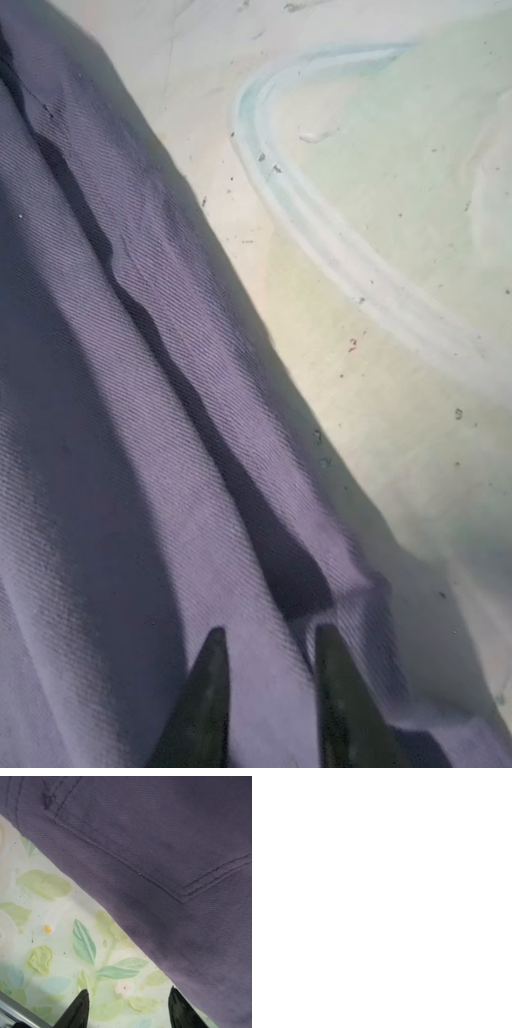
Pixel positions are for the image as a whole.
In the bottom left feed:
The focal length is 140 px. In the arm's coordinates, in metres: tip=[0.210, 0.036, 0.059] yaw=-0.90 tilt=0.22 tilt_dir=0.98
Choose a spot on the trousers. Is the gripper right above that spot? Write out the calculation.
Trousers: pixel (215, 906)
Spot straight below the gripper: (130, 950)
Offset right in the picture ≈ 0.062 m
Offset up in the picture ≈ 0.052 m
Picture right, in the arm's axes = (cos(yaw), sin(yaw)) = (cos(-0.90), sin(-0.90)) = (0.622, -0.783)
Picture up, in the arm's axes = (-sin(yaw), cos(yaw)) = (0.783, 0.622)
Move = offset right · picture right + offset up · picture up = 0.062 · (0.622, -0.783) + 0.052 · (0.783, 0.622) = (0.079, -0.016) m
New position = tip + move = (0.210, 0.036) + (0.079, -0.016) = (0.289, 0.020) m
Distance to move = √(0.079² + (-0.016)²) = 0.081 m
Lined up (within 0.02 m)? 0.081 ≥ 0.02, so no
